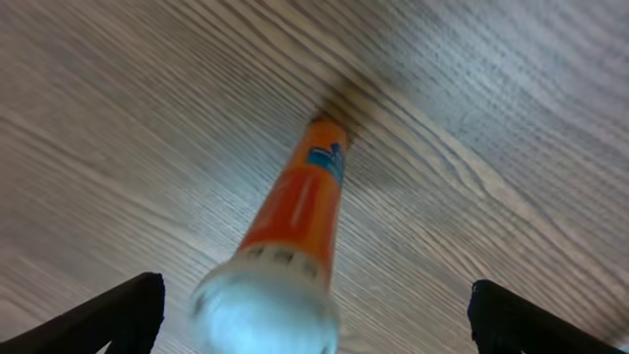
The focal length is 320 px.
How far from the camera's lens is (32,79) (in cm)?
20.1

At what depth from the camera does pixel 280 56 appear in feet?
0.577

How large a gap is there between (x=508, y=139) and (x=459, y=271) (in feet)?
0.311

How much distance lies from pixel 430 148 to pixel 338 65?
7.1 centimetres

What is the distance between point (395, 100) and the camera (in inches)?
6.99

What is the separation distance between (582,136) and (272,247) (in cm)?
18.2

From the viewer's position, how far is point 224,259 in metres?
0.239

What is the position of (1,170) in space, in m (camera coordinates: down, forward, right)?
(-0.005, 0.233, -0.232)

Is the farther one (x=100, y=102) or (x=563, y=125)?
(x=100, y=102)

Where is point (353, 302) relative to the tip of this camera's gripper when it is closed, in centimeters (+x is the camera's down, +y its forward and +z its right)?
(6.0, 14.4, 2.9)

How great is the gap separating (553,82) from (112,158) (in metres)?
0.270

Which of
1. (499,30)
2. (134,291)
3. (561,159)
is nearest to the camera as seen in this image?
(134,291)

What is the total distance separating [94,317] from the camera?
0.067 meters

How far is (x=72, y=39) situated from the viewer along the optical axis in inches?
7.37

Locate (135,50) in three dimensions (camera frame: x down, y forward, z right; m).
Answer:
(-0.074, 0.185, -0.106)

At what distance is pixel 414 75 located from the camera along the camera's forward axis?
6.73 inches

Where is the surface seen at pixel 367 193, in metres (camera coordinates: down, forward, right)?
(0.010, 0.202, 0.032)

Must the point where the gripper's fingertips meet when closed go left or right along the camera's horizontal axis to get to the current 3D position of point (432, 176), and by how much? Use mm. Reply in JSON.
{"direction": "right", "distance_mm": 71}

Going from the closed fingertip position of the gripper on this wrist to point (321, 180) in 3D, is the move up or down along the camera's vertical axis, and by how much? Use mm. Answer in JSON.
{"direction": "up", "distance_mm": 33}

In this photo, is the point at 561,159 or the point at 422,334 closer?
the point at 561,159

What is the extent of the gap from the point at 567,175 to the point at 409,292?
0.124 metres

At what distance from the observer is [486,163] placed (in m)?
0.185

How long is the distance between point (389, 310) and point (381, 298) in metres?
0.013

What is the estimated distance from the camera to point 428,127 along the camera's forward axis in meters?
0.181

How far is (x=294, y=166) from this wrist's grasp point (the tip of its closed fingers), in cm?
5.5

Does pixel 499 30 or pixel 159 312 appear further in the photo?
pixel 499 30

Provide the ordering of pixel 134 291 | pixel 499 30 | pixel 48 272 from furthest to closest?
pixel 48 272, pixel 499 30, pixel 134 291
